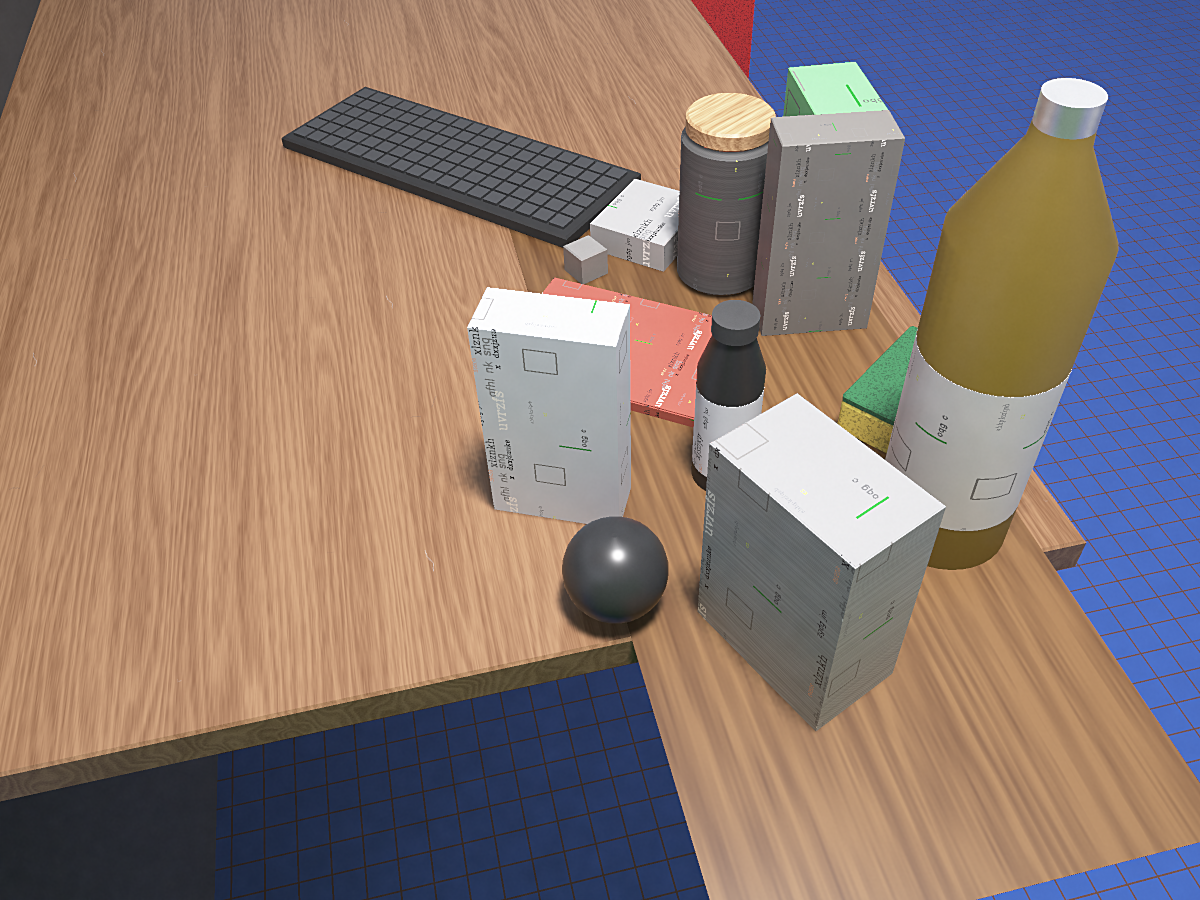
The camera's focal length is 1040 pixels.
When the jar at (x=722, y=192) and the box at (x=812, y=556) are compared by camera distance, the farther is the jar.
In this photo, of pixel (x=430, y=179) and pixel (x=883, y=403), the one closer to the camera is pixel (x=883, y=403).
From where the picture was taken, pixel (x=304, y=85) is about 1191 mm away.
